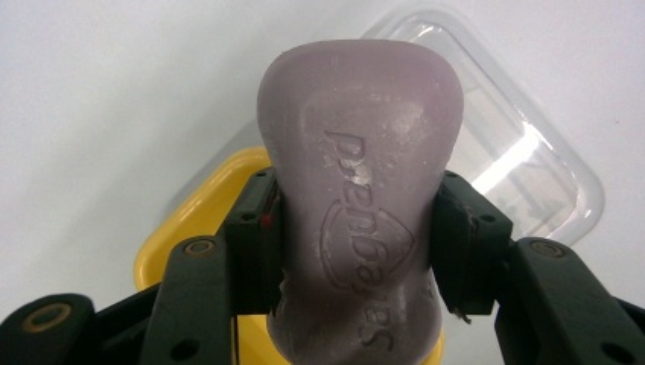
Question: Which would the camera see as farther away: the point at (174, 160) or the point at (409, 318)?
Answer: the point at (174, 160)

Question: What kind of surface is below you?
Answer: It is a plain white surface.

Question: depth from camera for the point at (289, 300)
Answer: 86mm

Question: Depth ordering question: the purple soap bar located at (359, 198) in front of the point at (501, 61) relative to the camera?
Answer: yep

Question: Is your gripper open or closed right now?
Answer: It is closed around a purple bar of soap.

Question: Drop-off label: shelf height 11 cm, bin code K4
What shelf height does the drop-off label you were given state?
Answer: 11 cm

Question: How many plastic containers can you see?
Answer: Two

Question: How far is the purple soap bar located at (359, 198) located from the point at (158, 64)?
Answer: 150mm

